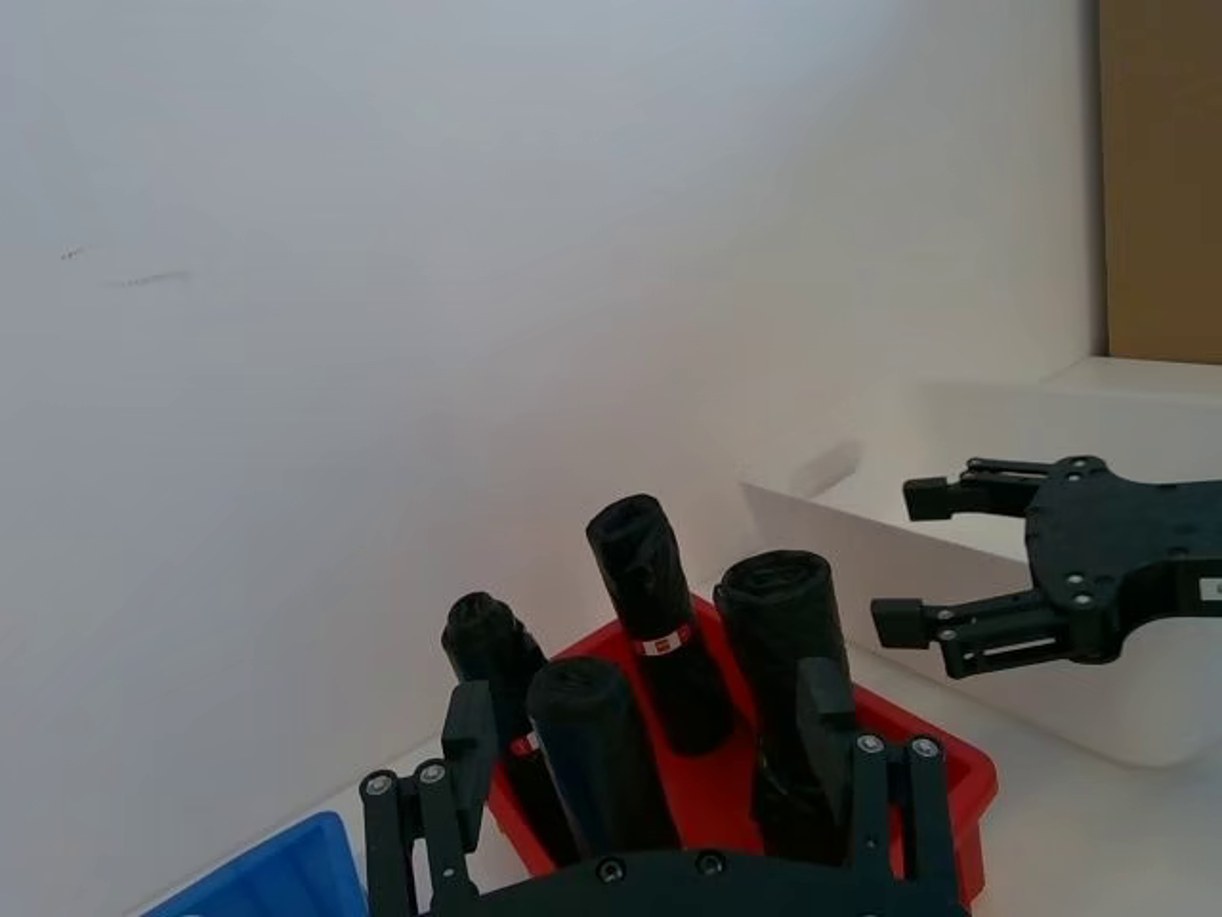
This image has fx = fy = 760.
### Would the black cylinder located at [631, 535] go between two walls 20 mm apart? Return a boolean.
False

### How long is the black cylinder located at [631, 535] from one end to the other?
161 mm

